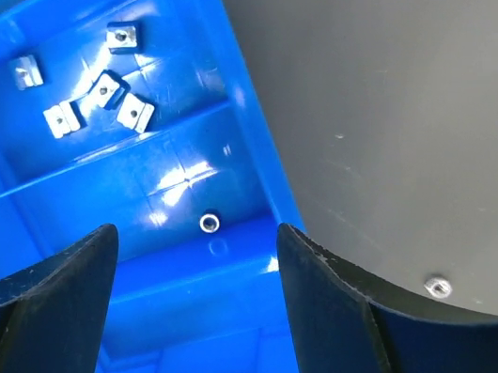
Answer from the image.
If the loose nut at [439, 286] switched sides relative to the gripper, would it end up on the camera's right?
no
If horizontal pixel positions are counted from the image's right edge, is the square nuts at [106, 90]'s value larger or smaller than the gripper's?
larger
If this photo were mirrored horizontally, on which side of the square nuts at [106, 90] would the gripper appear, right or left?
left
From the camera's view, which side of the round nut at [209, 224] faces away from the loose nut at [439, 286], right or left, so a sideways reach there won't hit the loose nut at [439, 286]?
left
